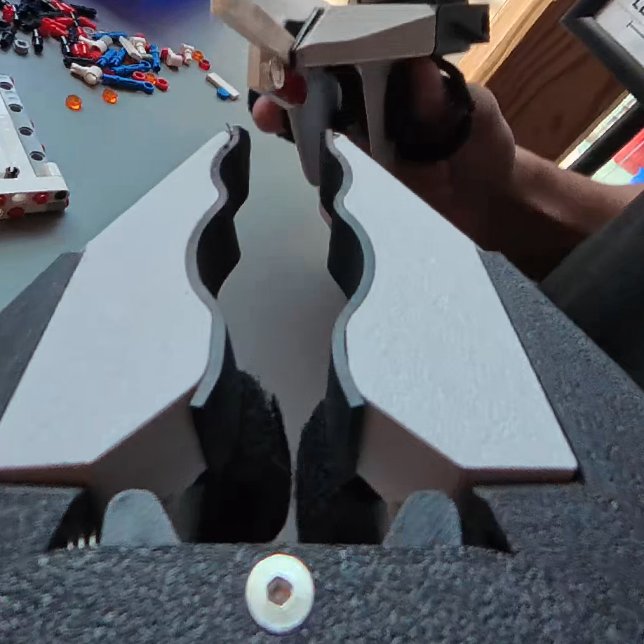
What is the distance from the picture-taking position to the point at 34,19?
283mm

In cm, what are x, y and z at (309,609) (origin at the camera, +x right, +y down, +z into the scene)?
(-0.2, 2.4, 5.7)

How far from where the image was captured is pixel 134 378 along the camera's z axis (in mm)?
76

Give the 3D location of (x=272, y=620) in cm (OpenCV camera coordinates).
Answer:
(-0.5, 2.5, 5.7)

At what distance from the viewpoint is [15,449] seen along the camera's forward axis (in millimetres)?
68

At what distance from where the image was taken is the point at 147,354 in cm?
7.9

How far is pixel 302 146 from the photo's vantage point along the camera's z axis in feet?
0.63

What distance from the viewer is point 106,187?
0.25 meters

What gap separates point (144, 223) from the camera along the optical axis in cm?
9.9

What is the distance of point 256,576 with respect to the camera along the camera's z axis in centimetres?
5.7

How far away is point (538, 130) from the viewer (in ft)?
2.49

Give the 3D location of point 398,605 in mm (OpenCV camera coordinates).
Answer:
(6, 23, 56)
